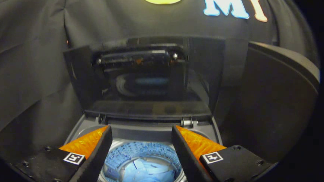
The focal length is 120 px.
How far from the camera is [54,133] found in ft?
1.530

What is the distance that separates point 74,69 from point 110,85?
0.102 meters

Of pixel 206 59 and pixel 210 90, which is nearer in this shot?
pixel 206 59

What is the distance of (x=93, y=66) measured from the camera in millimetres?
219

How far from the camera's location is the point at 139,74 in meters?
0.228

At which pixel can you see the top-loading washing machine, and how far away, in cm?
(89,125), 27.2 cm

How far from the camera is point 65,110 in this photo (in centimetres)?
55.2

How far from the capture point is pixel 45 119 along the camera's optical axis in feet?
1.394

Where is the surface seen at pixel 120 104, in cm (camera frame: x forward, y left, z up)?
(27.4, 9.7, -3.8)

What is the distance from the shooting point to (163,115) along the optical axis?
0.278 m

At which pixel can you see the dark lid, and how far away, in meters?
(144,76), 0.231 meters

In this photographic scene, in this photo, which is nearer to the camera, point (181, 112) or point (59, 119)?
point (181, 112)

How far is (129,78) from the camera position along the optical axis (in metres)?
0.235

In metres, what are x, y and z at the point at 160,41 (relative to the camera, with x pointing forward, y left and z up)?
(0.194, 0.000, 0.098)

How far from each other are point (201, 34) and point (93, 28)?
0.673 metres

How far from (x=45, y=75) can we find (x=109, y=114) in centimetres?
50.9

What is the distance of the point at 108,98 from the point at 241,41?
35.51 inches

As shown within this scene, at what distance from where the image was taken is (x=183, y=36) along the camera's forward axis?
0.190 meters

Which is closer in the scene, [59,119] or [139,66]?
[139,66]
